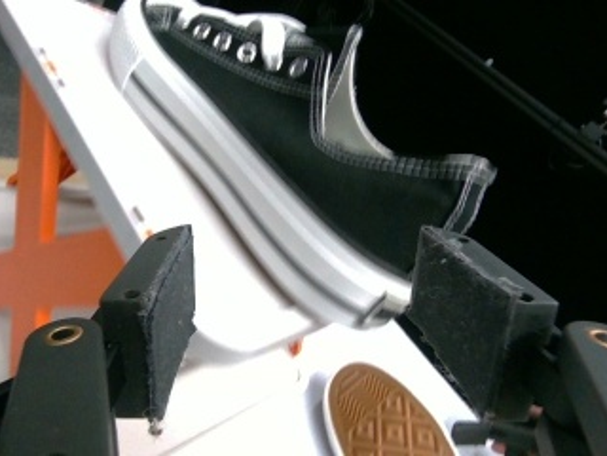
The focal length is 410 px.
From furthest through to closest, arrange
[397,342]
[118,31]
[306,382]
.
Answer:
[397,342]
[306,382]
[118,31]

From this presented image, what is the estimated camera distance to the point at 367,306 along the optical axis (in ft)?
0.522

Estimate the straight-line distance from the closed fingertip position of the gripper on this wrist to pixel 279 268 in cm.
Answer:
5.0

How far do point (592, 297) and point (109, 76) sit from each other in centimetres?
129.7

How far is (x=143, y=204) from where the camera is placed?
0.153 metres

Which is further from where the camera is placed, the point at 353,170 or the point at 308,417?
the point at 308,417

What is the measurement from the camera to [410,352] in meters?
0.560

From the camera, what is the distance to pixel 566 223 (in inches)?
45.53

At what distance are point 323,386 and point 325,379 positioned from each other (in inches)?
0.40

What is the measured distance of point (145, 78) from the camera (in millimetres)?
199

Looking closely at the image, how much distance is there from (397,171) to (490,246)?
4.003ft

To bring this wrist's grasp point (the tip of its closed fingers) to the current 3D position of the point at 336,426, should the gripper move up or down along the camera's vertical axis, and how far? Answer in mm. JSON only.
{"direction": "down", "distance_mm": 157}

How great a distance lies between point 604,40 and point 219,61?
123.3cm

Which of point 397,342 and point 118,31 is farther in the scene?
point 397,342

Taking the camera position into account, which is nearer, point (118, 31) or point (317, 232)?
point (317, 232)

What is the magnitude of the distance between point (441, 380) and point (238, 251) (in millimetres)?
478

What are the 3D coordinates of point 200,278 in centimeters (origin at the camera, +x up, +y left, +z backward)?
(-1.8, 3.7, -14.4)

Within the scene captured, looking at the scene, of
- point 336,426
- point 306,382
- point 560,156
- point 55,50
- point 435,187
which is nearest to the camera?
point 435,187

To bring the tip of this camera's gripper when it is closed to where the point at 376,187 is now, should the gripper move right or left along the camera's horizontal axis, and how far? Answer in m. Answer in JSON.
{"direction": "right", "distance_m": 0.027}

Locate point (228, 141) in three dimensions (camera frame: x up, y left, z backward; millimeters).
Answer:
(37, 33, -177)

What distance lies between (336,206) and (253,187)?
0.035 metres

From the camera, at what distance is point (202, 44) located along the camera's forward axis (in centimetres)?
21.0

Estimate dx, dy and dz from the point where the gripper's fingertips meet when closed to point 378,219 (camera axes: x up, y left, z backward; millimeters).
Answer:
(11, -27, -41)

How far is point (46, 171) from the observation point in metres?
0.177

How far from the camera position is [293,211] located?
159mm

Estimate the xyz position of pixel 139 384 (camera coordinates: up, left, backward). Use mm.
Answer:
(-27, 28, -68)

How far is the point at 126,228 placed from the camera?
0.142 meters
